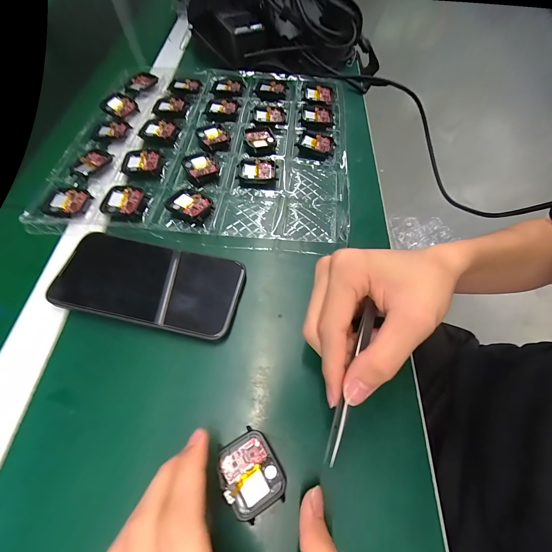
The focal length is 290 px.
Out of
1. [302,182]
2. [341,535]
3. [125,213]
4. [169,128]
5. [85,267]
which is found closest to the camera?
[341,535]

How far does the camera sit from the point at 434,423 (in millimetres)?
354

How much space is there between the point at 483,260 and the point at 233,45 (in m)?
0.46

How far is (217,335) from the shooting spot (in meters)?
0.23

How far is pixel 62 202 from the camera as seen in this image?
0.31m

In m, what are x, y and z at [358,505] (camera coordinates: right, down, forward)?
(0.060, 0.167, 0.207)

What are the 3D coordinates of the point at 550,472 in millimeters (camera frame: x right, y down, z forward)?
(257, 184, 267)

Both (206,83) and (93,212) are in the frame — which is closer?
(93,212)

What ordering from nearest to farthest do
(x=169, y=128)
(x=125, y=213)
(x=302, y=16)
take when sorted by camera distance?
(x=125, y=213) < (x=169, y=128) < (x=302, y=16)

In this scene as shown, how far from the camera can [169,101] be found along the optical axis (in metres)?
0.40

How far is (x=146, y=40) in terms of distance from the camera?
116.7 centimetres

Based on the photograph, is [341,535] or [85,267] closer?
[341,535]

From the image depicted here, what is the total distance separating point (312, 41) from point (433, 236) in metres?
0.91

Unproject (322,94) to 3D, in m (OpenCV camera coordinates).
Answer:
(0.067, -0.264, 0.415)

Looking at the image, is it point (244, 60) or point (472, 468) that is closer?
point (472, 468)

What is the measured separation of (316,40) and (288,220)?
34.4 cm

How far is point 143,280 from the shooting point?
0.26 meters

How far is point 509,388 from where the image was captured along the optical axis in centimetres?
32.5

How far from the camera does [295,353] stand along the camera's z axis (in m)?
0.24

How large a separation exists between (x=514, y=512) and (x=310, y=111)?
0.50 m

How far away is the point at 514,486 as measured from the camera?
283 mm

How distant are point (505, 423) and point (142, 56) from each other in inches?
66.41

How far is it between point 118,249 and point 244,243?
0.12 meters
